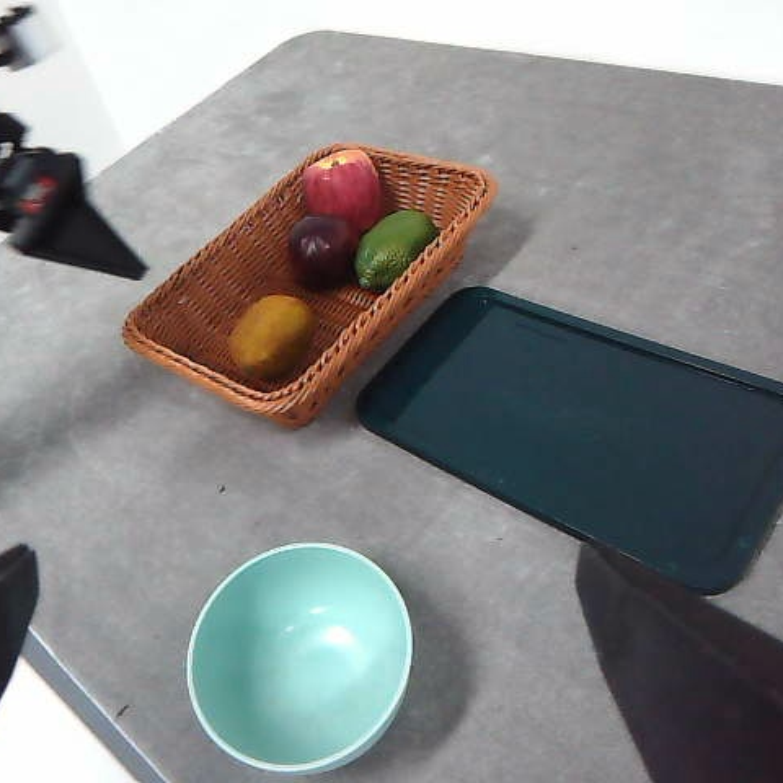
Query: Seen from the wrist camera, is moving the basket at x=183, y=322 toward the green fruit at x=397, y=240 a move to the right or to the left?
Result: Right
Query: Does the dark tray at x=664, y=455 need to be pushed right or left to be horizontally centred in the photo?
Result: Left
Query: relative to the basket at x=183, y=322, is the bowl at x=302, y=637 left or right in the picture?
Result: Right
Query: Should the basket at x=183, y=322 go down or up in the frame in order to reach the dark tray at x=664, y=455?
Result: Down
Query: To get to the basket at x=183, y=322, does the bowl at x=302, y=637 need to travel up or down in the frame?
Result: Up
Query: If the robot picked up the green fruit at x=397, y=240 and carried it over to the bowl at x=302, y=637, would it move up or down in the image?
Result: Down
